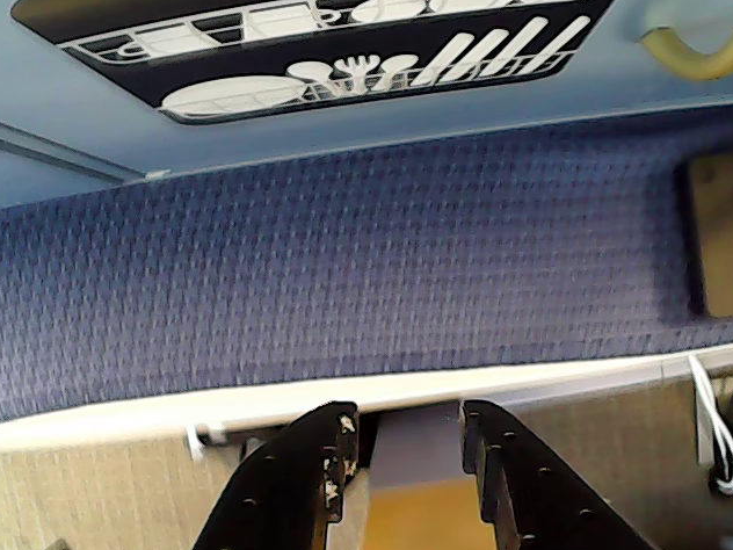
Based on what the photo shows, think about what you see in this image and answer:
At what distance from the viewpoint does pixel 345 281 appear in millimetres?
236

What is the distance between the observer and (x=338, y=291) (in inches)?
9.32

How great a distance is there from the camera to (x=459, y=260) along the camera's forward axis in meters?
0.233

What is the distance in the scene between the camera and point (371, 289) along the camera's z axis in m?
0.236

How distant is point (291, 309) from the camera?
23.8 centimetres

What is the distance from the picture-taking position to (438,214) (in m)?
0.232

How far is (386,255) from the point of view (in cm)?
23.4

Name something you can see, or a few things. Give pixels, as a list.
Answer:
- dishwasher door (320,57)
